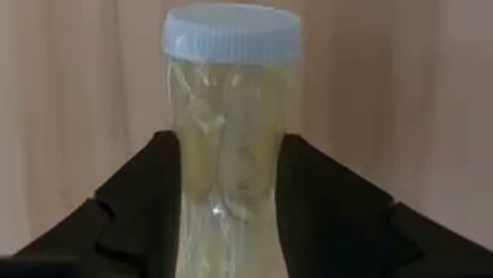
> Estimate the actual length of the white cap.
around 0.029 meters
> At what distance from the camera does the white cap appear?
around 0.109 meters
